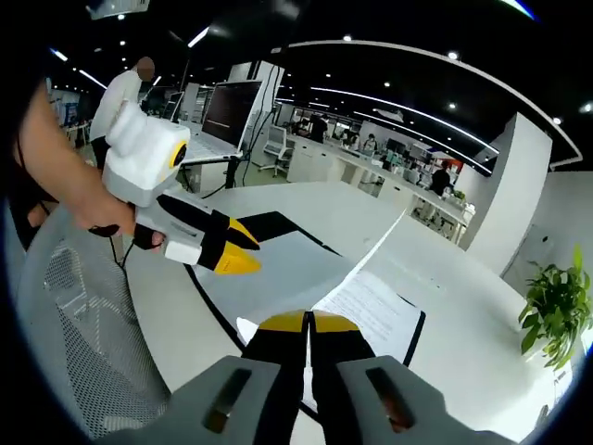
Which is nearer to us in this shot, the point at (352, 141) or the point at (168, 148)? The point at (168, 148)
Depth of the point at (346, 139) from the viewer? 199.4 in
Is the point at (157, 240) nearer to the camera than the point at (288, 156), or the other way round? The point at (157, 240)
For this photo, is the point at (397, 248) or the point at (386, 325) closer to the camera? The point at (386, 325)
